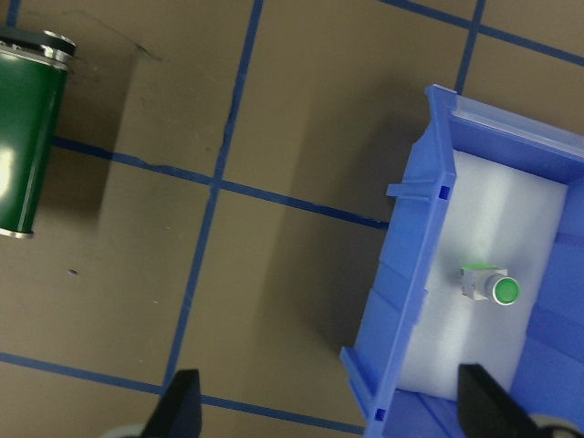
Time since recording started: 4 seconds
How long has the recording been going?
4 seconds
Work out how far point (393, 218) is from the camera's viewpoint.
Estimated at 0.454 m.
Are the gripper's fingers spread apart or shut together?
The gripper is open, with its two dark fingers spread well apart.
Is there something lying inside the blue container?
Yes, there is.
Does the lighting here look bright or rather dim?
Rather dim, with soft shadows
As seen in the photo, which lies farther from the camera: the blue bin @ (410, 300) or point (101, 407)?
The farther one is point (101, 407).
